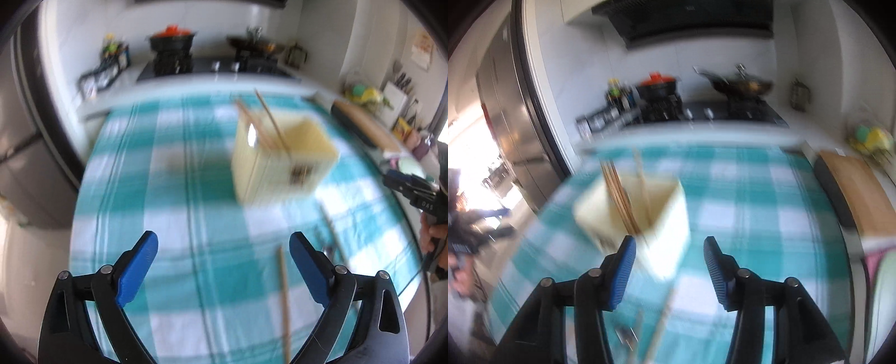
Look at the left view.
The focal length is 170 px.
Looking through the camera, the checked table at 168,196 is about 313 millimetres away.
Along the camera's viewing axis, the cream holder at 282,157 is 214 millimetres out.
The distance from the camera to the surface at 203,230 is 279 millimetres.
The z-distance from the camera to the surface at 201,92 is 563 millimetres.
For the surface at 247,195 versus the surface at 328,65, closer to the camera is the surface at 247,195.
